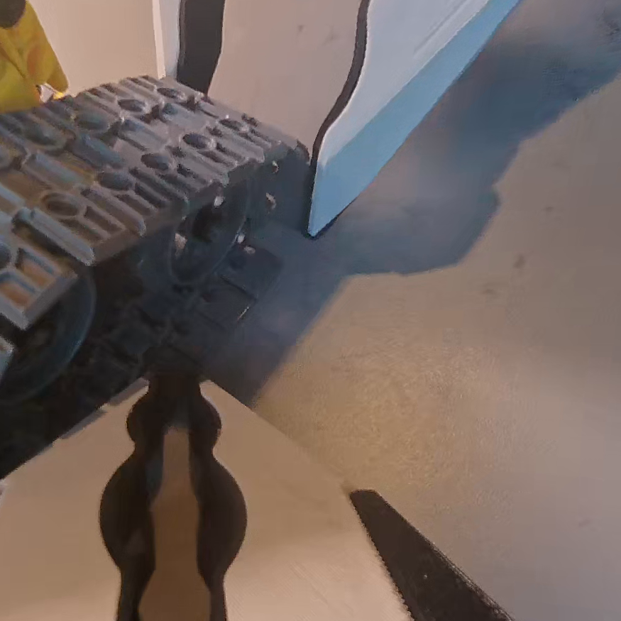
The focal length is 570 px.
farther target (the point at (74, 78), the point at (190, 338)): The point at (74, 78).
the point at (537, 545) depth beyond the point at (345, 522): 48 millimeters.
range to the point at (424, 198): 177 millimeters.
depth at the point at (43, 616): 61 millimeters.
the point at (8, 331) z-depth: 77 millimeters.
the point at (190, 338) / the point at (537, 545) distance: 96 millimeters.
